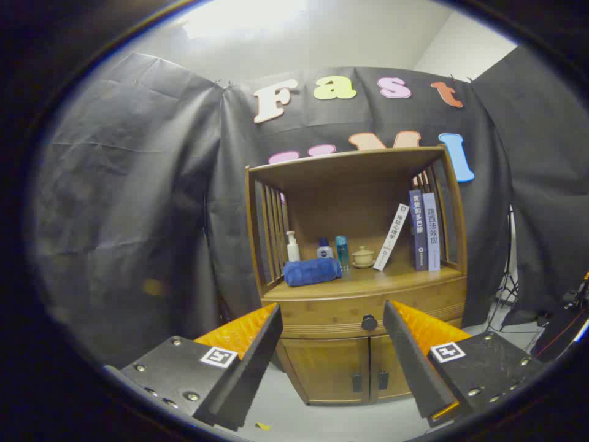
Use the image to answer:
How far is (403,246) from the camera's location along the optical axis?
71.4 cm

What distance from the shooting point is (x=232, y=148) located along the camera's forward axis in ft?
3.081

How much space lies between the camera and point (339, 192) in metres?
0.811

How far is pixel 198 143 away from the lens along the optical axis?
828mm

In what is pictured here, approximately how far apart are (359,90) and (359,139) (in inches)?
16.27

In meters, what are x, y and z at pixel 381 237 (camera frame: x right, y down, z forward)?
(0.348, 0.074, 0.754)

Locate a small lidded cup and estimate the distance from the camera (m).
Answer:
[362, 256], 0.668 m

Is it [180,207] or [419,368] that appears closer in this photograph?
[419,368]

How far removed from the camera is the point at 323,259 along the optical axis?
2.001 feet

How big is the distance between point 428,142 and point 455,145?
175 mm

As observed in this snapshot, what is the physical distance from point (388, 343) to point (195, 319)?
743 mm

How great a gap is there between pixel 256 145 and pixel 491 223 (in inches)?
52.25

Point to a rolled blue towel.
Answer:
[311, 271]

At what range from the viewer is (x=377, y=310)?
411mm

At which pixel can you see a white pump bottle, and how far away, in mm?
(292, 247), 744 mm

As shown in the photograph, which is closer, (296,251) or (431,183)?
(431,183)

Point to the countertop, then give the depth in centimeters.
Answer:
(377, 279), 50.7 centimeters

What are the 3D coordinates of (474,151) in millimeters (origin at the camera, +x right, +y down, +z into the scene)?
(946, -467, 698)

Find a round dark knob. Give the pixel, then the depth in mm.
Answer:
(369, 322), 399 mm

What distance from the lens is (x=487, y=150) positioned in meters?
0.671

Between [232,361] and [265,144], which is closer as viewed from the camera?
[232,361]

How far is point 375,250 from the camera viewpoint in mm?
755

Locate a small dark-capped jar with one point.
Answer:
(324,248)
